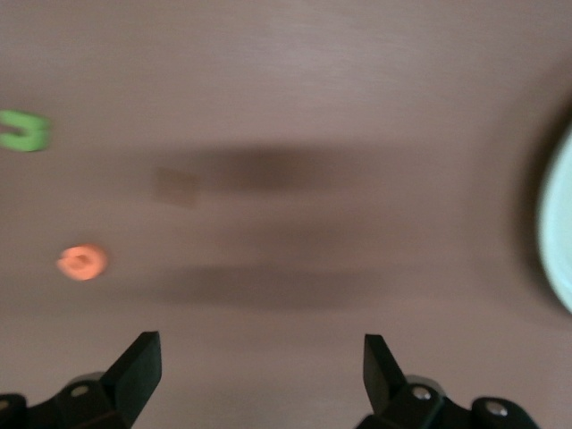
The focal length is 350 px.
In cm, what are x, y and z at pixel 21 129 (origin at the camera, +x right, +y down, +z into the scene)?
(-17.0, -5.5, 21.8)

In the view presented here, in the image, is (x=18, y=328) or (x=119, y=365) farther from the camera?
(x=18, y=328)

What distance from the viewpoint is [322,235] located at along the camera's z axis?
0.775 ft

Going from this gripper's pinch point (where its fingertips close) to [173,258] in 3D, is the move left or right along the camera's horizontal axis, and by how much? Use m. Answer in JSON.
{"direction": "left", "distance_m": 0.071}

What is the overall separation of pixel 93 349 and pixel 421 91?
0.997 ft

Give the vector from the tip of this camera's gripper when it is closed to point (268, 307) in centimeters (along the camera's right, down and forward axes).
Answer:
(-0.4, 0.7, 9.0)

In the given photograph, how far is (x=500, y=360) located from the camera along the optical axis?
0.258 m

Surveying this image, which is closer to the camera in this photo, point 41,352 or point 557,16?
point 557,16

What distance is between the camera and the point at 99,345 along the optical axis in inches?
10.65

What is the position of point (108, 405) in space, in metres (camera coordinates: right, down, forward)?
(-0.054, 0.057, 0.103)

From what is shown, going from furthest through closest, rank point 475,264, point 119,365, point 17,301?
point 17,301 > point 475,264 > point 119,365

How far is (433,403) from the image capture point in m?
0.100

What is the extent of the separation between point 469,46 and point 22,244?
324 mm

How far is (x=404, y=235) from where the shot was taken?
0.234 meters

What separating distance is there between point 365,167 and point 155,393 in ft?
0.805

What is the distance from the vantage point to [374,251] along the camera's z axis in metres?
0.238

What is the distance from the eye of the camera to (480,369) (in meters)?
0.261

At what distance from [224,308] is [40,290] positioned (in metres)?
0.141

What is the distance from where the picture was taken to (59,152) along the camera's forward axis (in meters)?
0.227

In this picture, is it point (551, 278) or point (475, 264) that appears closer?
point (551, 278)

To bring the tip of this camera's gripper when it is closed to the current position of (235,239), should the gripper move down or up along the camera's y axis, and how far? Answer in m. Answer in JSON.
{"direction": "up", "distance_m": 0.043}

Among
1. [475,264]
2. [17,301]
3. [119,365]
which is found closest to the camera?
[119,365]

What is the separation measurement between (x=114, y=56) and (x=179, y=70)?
4.0 centimetres

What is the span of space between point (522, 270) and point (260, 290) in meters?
0.183

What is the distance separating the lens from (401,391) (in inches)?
4.20

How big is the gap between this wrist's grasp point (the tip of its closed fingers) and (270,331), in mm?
100

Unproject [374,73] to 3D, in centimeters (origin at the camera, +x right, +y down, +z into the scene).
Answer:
(5.1, -8.5, 20.5)
